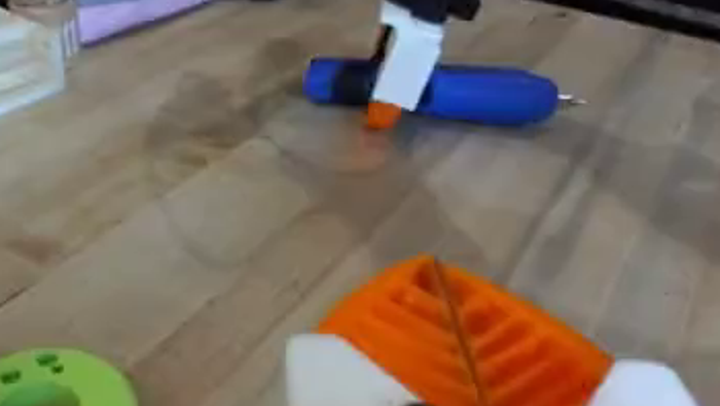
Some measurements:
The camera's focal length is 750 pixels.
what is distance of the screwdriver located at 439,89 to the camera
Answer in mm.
635
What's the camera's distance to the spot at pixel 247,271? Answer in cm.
45.5
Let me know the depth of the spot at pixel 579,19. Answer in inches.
36.1
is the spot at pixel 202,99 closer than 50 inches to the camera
yes
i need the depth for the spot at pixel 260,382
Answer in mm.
379
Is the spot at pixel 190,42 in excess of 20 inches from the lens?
yes
